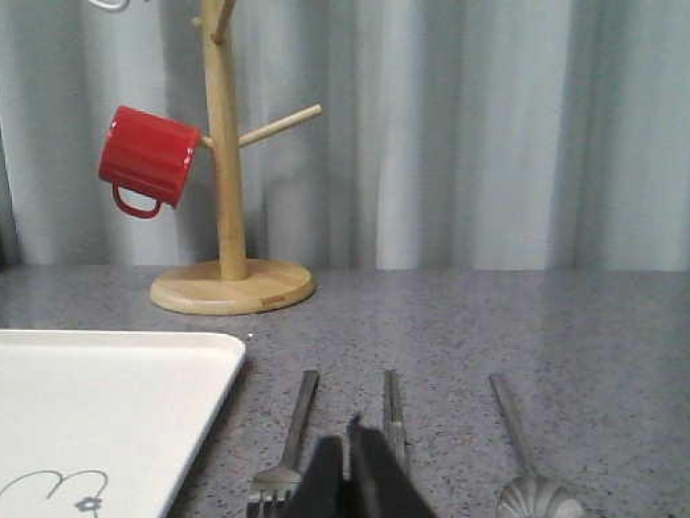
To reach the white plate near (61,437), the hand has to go left.
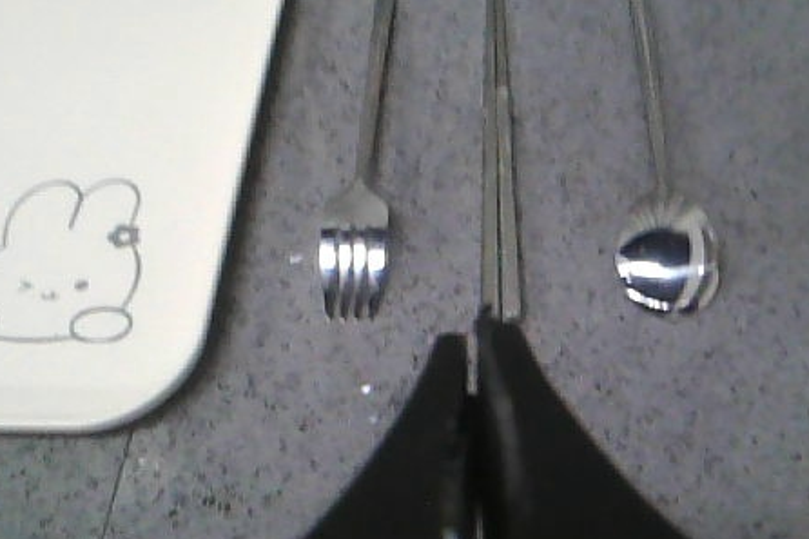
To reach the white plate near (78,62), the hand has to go left.
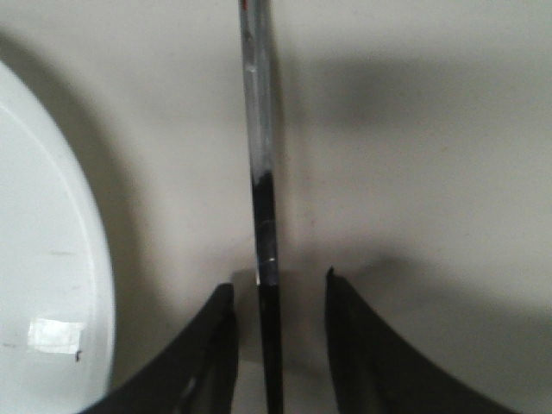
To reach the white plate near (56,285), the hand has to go left.
